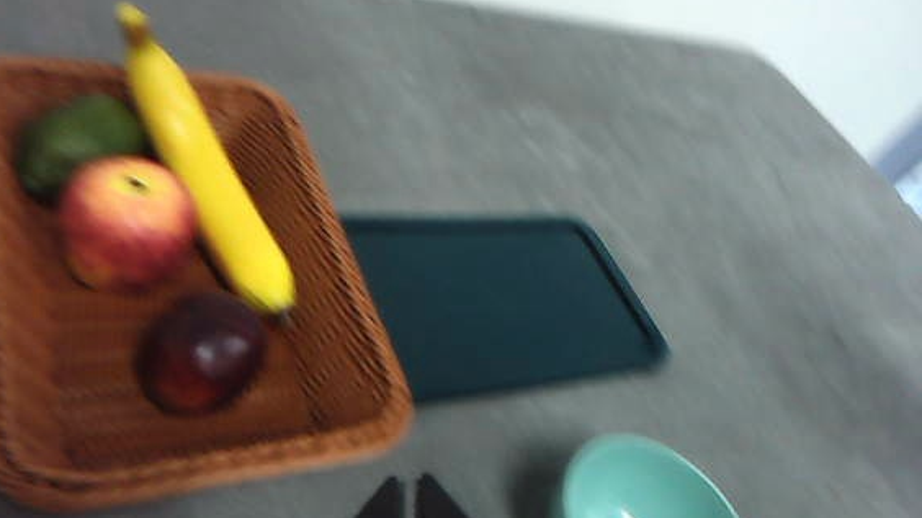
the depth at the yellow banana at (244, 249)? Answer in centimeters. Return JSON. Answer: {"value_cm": 43.1}
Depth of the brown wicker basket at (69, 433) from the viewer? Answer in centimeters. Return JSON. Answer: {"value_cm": 36.7}
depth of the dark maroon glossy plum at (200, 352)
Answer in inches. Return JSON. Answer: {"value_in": 14.1}
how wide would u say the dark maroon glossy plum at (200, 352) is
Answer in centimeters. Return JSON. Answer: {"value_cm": 6.5}
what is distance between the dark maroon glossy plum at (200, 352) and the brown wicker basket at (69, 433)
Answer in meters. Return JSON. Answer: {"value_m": 0.078}
